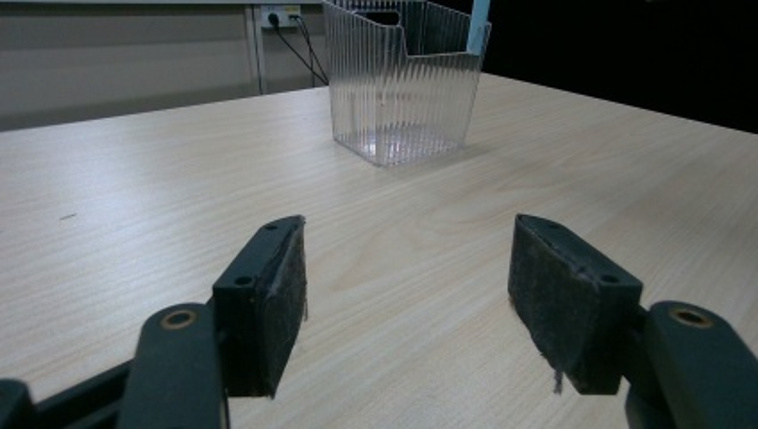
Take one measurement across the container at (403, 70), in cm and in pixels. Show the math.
Physical size: about 12.3 cm
Edge pixels: (329, 83), (476, 83)
Size in pixels = 476 - 329 = 147 px
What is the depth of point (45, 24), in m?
1.154
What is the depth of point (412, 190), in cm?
28.4
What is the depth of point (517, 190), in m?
0.292
